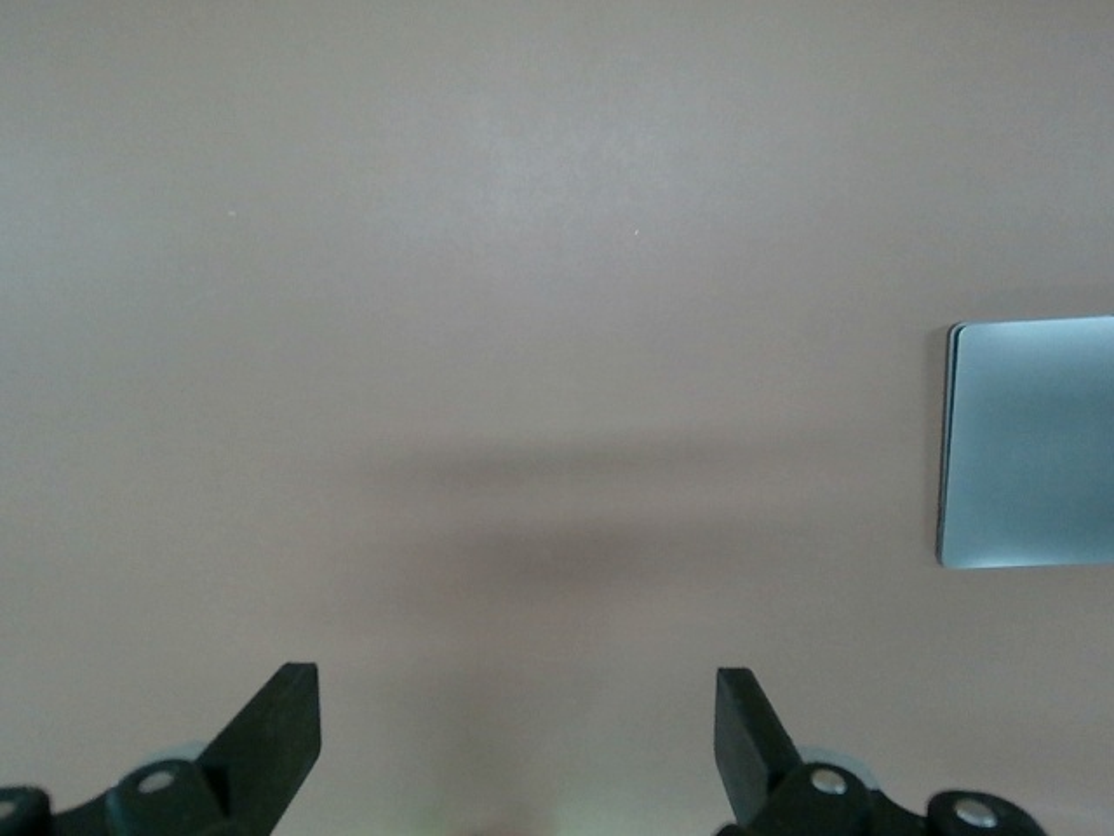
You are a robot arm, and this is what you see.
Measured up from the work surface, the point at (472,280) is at 0.0 cm.
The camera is 55.9 cm above the work surface.
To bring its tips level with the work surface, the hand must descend 41.0 cm.
